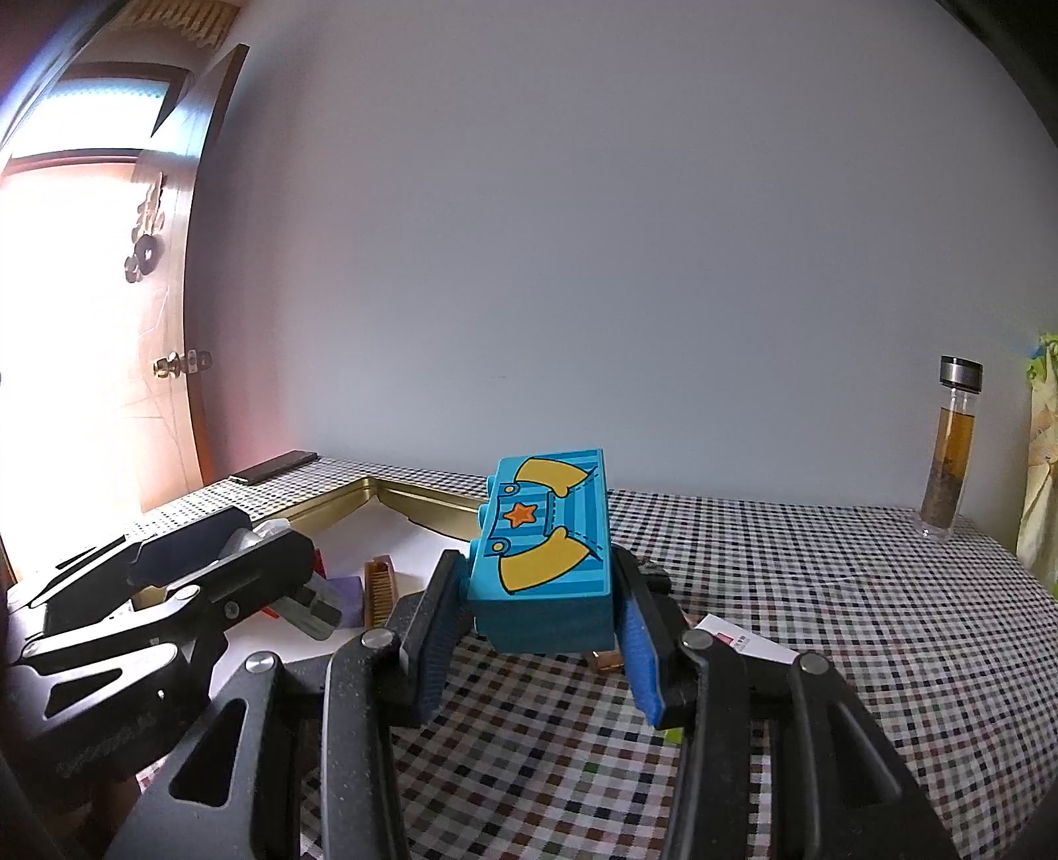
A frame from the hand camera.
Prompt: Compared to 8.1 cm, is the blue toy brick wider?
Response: no

